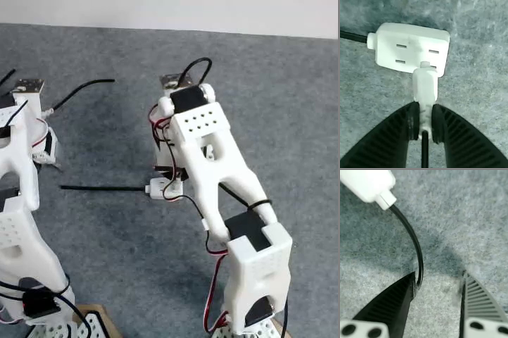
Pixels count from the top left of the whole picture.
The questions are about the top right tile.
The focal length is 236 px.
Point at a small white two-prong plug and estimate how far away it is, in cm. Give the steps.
Position in the image: (425, 87)
Edges: (425, 67), (425, 130)
Apparent size = 130 − 67 = 63 px
Physical size ≈ 3.5 cm
Depth = focal length × physical size / apparent size = 236 × 3.5 / 63 = 13.1 cm
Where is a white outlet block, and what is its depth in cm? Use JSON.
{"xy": [411, 48], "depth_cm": 15.9}
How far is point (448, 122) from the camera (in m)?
0.114
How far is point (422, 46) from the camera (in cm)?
15.8
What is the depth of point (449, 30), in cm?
16.8
